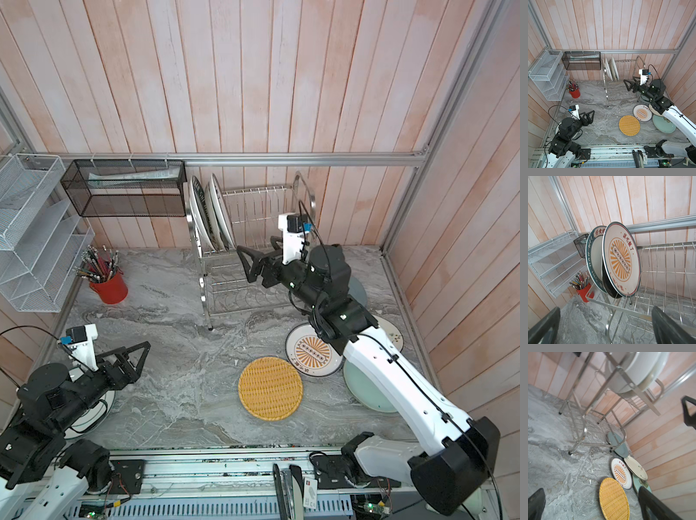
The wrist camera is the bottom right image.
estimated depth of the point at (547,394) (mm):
471
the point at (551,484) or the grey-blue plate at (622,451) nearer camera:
point at (551,484)
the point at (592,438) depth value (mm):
560
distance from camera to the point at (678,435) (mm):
811
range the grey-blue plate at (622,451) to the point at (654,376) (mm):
531
